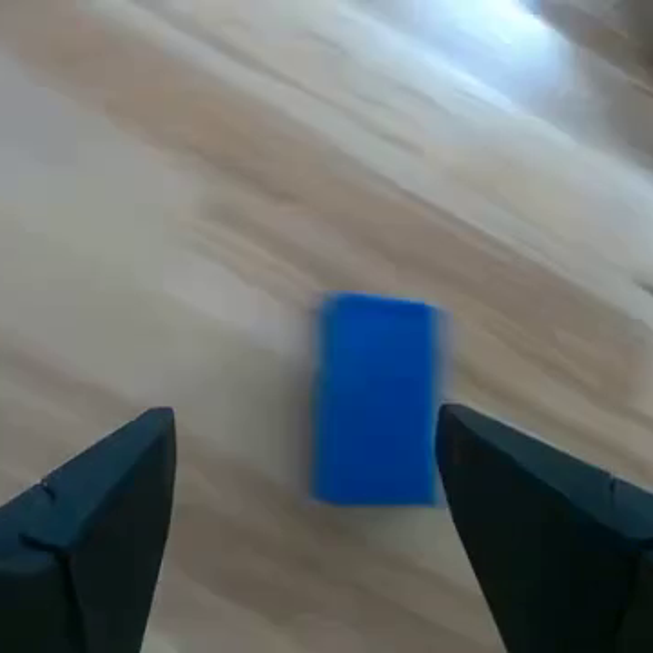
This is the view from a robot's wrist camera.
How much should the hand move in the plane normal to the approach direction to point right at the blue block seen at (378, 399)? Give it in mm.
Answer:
The alignment correction needed for the blue block seen at (378, 399) in the gripper's frame is 24 mm to the right and 27 mm down.
